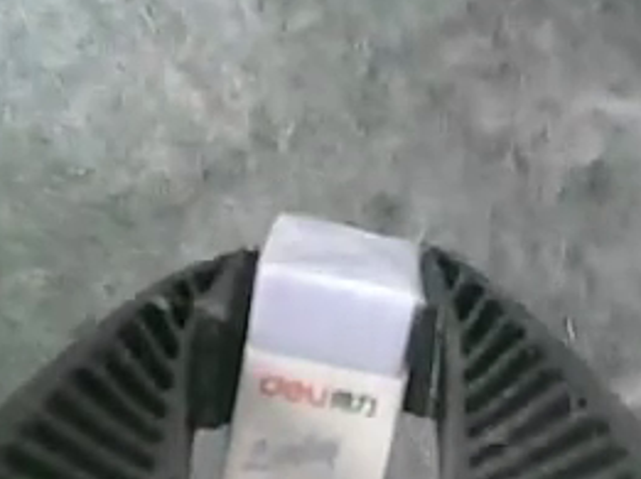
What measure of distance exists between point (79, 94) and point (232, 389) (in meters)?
0.114

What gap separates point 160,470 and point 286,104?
0.421 ft

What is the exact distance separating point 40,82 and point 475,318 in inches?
5.15

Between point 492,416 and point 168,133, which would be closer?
point 492,416

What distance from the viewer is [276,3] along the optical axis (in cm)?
22.2

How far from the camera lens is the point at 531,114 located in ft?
0.720

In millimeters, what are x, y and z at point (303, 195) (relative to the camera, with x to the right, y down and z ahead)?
(-3, -9, 219)

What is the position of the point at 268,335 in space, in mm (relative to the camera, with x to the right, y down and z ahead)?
(-5, 10, 121)

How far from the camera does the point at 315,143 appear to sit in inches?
8.65

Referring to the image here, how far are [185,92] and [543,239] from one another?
0.252 feet

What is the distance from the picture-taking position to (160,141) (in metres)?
0.220

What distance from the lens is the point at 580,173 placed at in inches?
8.59

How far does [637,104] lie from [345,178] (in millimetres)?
62

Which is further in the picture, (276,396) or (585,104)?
(585,104)

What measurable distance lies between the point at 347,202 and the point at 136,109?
0.150ft

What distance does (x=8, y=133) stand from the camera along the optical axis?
0.221 meters

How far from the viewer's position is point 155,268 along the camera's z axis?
21.9cm

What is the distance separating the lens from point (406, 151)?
0.718 feet

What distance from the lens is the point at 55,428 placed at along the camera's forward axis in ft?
0.330

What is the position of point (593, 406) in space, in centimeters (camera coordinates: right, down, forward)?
(2.6, 1.6, 10.6)
